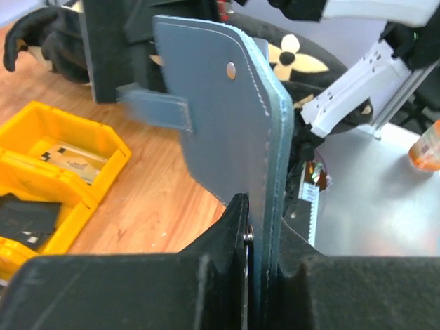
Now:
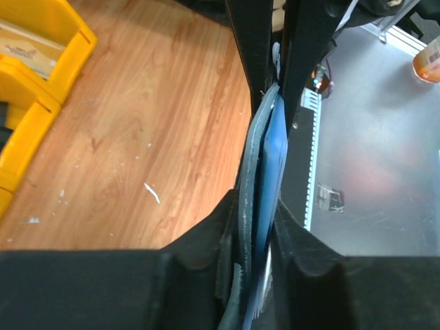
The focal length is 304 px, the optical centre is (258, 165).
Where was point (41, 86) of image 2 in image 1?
[85, 190]
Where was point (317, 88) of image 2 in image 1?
[315, 182]
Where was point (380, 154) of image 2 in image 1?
[379, 239]
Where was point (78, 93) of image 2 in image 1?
[113, 194]
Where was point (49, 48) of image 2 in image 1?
[96, 162]
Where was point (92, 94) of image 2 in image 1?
[123, 194]
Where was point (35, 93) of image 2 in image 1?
[81, 195]
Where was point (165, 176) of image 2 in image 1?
hidden
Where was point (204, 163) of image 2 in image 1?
hidden
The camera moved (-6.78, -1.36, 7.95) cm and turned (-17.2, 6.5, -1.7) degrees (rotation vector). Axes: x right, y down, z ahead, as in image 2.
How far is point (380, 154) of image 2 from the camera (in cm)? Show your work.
Same point in image 1: (379, 239)
Lens distortion: small
With the camera's turn undone = (379, 239) rotated by (17.2, -6.5, 1.7) degrees = (337, 148)
Disparity in x = 337 - 380 = -43 px
Pixels from centre = 337 - 258 = 79 px
Depth = (focal length × move right - pixels from centre × move ahead) / disparity = (304 × (-6.78) - 79 × 7.95) / (-43) = (-2061.12 - 628.05) / (-43) = -2689.17 / (-43) = 62.5 cm
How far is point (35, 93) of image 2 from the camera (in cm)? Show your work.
Same point in image 1: (81, 195)
Lens distortion: small
With the camera's turn undone = (81, 195) rotated by (17.2, -6.5, 1.7) degrees = (28, 95)
Disparity in x = 28 - 35 = -7 px, too small to triangulate
Depth by eye ≈ 34.6 cm
